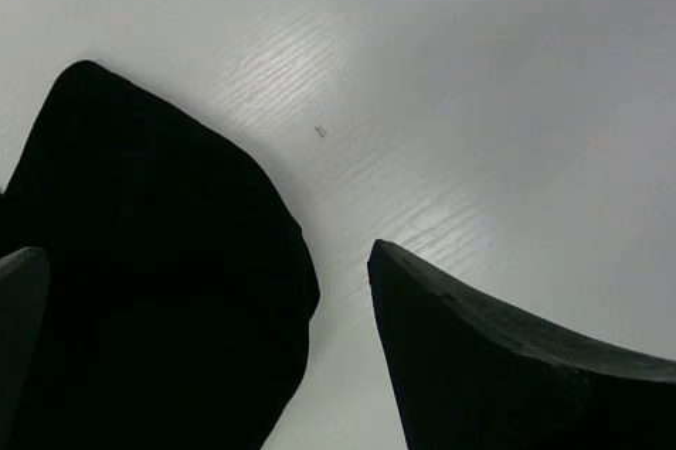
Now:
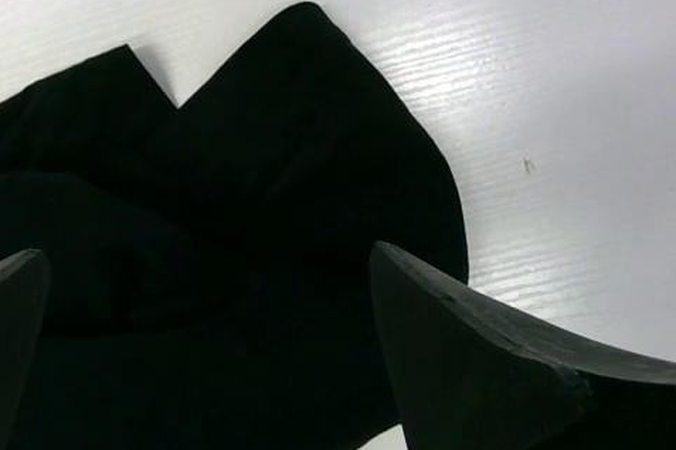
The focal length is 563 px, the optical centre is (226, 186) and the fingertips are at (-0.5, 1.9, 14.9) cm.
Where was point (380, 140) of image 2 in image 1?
[185, 159]
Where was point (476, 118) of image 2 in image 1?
[263, 107]
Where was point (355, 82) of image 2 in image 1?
[147, 116]
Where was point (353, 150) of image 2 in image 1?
[166, 176]
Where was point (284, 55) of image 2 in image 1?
[77, 115]
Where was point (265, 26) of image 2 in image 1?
[50, 94]
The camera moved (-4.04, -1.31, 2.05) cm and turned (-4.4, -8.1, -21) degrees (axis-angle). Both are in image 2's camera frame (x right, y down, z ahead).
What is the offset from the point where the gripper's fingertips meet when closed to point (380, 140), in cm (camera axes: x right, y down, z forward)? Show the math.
Same point in image 1: (185, 159)
Lens distortion: small
Without the rotation = (185, 159) rotated by (4.4, 8.1, 21) degrees = (283, 118)
Disparity in x = 283 - 380 = -97 px
Pixels from centre = 283 - 226 = 57 px
Depth = (focal length * move right - pixels from centre * move ahead) / disparity = (563 * (-4.04) - 57 * 2.05) / (-97) = (-2274.52 - 116.85) / (-97) = -2391.37 / (-97) = 24.7 cm
Right of the camera = (x - centre x) * depth / focal length = (380 - 226) * 24.7 / 563 = 6.8 cm
Down from the camera = (y - centre y) * depth / focal length = (140 - 186) * 24.7 / 563 = -2.0 cm
Offset = (right, down, depth) - fingertips = (6.8, -2.0, 24.7) - (-0.5, 1.9, 14.9) = (7.3, -3.9, 9.8) cm
Would the fingertips close on that exact spot? no
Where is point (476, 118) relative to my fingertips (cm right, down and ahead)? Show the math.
Same point in image 1: (263, 107)
Lens distortion: small
Without the rotation = (263, 107) rotated by (4.4, 8.1, 21) degrees = (379, 95)
Disparity in x = 379 - 476 = -97 px
Pixels from centre = 379 - 226 = 153 px
Depth = (focal length * move right - pixels from centre * move ahead) / disparity = (563 * (-4.04) - 153 * 2.05) / (-97) = (-2274.52 - 313.65) / (-97) = -2588.17 / (-97) = 26.7 cm
Right of the camera = (x - centre x) * depth / focal length = (476 - 226) * 26.7 / 563 = 11.9 cm
Down from the camera = (y - centre y) * depth / focal length = (118 - 186) * 26.7 / 563 = -3.2 cm
Offset = (right, down, depth) - fingertips = (11.9, -3.2, 26.7) - (-0.5, 1.9, 14.9) = (12.4, -5.1, 11.8) cm
Would the fingertips close on that exact spot? no
